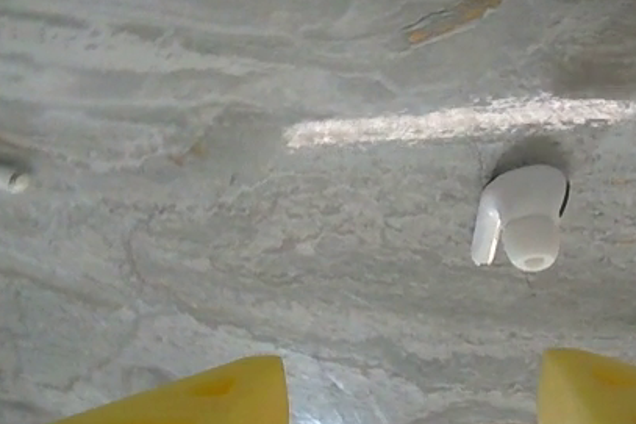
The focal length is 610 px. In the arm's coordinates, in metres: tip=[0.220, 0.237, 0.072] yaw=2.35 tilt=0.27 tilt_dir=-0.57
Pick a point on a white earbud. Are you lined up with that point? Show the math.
White earbud: pixel (522, 215)
Where the gripper would land: (474, 190)
Gap right in the image: about 0.011 m
Gap up in the image: about 0.001 m
Image right, in the arm's axes = (cos(yaw), sin(yaw)) = (cos(2.35), sin(2.35)) = (-0.703, 0.711)
Image up, in the arm's axes = (-sin(yaw), cos(yaw)) = (-0.711, -0.703)
Move = gap right * image right + gap up * image up = 0.011 * (-0.703, 0.711) + 0.001 * (-0.711, -0.703) = (-0.008, 0.007) m
Target = tip + move = (0.220, 0.237) + (-0.008, 0.007) = (0.212, 0.244) m
Length of the move = sqrt((-0.008)^2 + 0.007^2) = 0.011 m
Lined up (within 0.02 m)? 0.011 < 0.02, so yes
